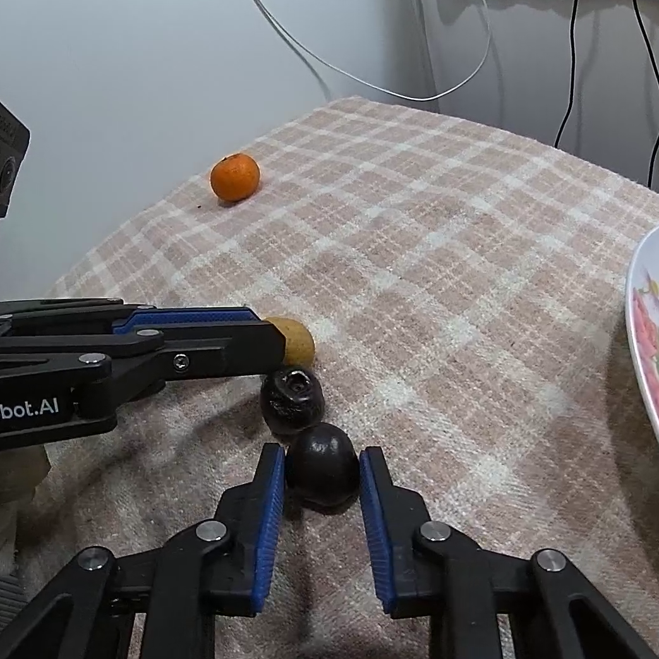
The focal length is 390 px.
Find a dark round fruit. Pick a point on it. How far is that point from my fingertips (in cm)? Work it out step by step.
Where the fingertips would meet: pixel (320, 466), depth ≈ 12.9 cm
Dark round fruit: pixel (291, 400), depth ≈ 13.6 cm
Ahead = object depth - fingertip depth = 13.6 - 12.9 = 0.7 cm
Right of the fingertips ≈ -1.0 cm
Down from the fingertips ≈ -2.2 cm
Distance = sqrt(ahead^2 + right^2 + down^2) = sqrt(0.7^2 + (-1.0)^2 + (-2.2)^2) = 2.5 cm
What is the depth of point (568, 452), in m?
0.112
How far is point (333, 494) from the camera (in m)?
0.118
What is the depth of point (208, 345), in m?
0.117
